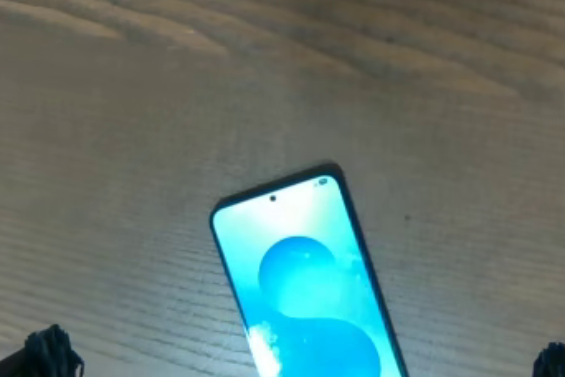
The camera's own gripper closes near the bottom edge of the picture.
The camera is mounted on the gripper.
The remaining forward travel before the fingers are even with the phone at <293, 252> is 6.9 inches.
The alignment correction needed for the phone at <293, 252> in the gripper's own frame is 0.2 inches to the left and 3.5 inches down.
